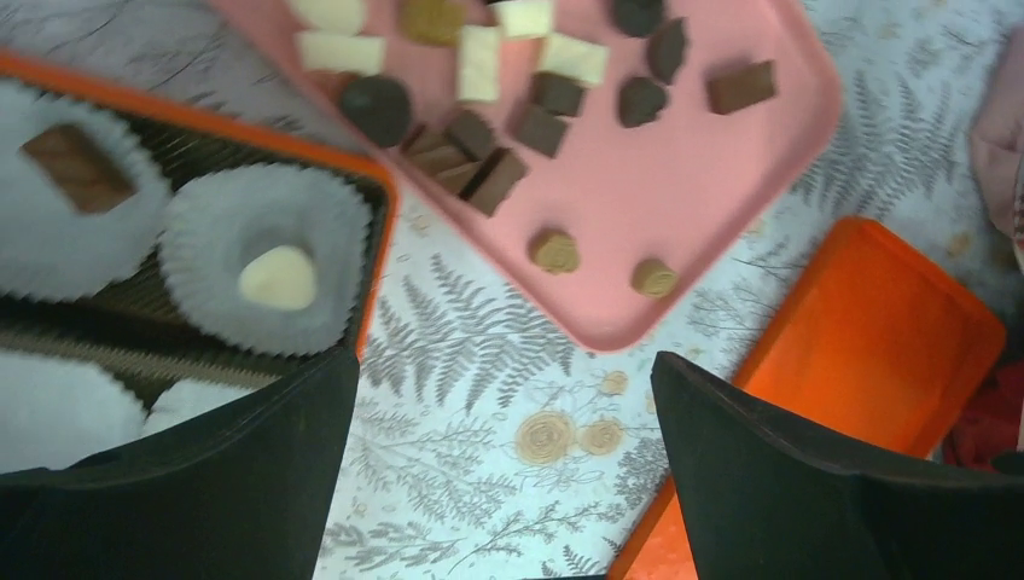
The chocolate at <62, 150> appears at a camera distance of 21.2 centimeters.
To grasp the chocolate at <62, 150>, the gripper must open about 2.3 centimeters.
